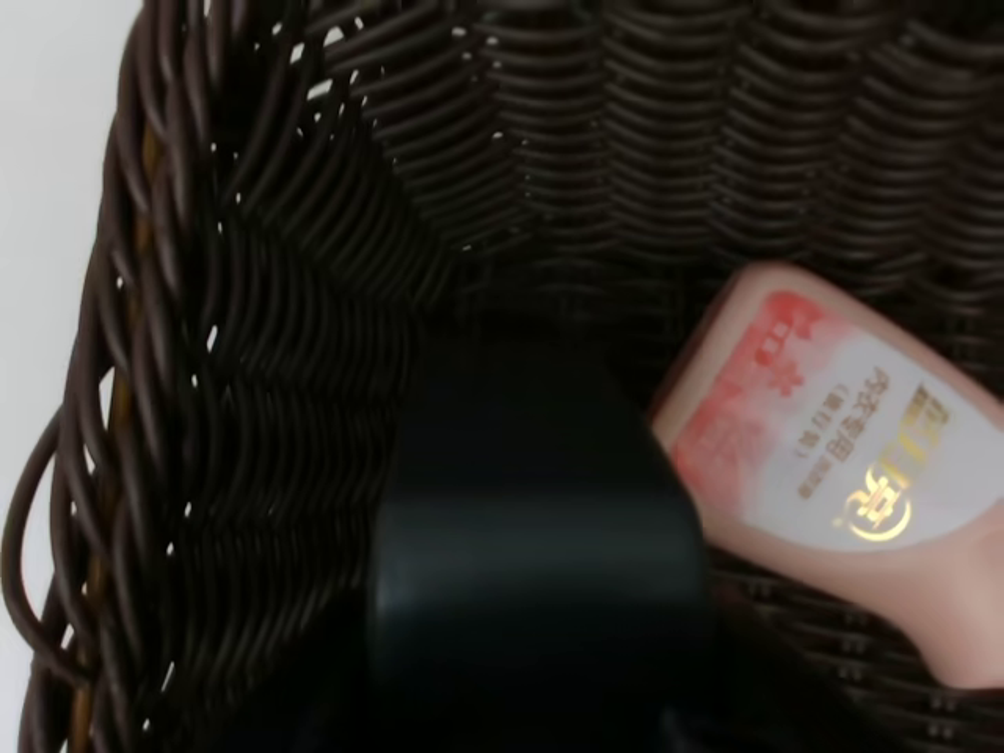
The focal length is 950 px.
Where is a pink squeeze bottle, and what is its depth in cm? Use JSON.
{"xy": [855, 471], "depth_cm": 18.2}
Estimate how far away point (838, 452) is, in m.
0.182
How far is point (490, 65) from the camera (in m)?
0.164
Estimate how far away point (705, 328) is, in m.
0.192
